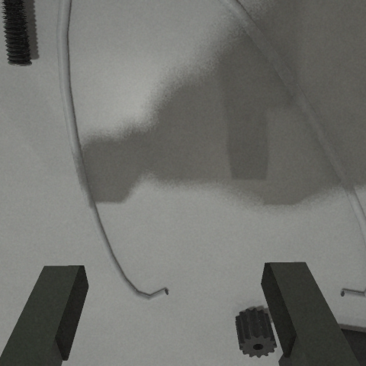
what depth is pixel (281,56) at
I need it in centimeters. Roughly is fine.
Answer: 11 cm.
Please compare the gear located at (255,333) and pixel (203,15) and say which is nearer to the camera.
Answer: Pixel (203,15).
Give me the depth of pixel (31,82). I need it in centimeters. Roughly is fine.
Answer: 11 cm.
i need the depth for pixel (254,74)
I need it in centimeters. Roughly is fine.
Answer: 11 cm.
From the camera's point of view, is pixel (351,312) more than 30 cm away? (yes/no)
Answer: No.
